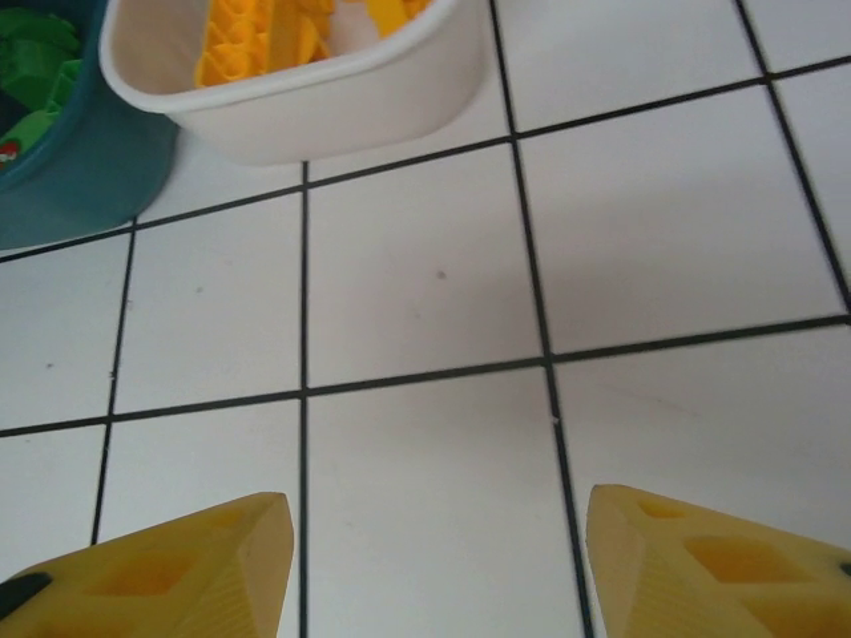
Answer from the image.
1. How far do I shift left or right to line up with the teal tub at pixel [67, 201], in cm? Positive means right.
-16.8
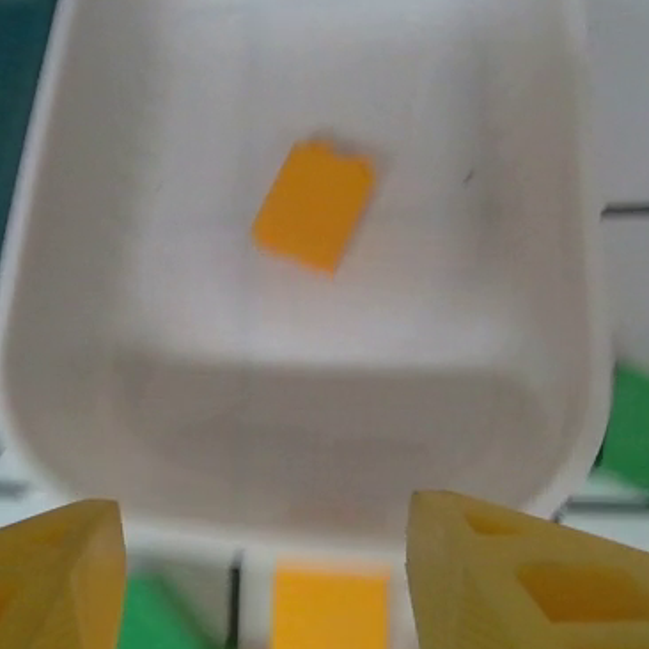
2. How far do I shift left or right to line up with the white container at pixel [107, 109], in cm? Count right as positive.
-5.4
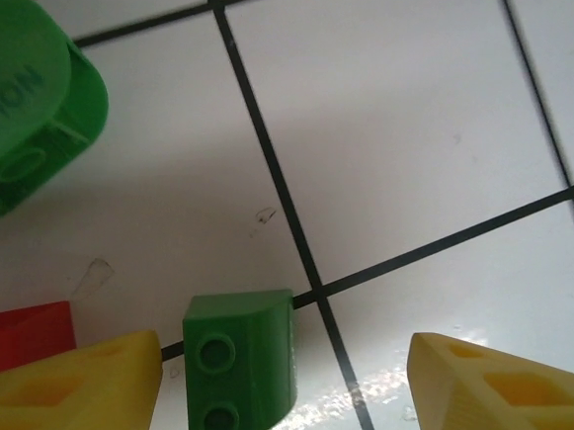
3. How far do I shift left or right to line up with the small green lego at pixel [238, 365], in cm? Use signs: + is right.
-1.1
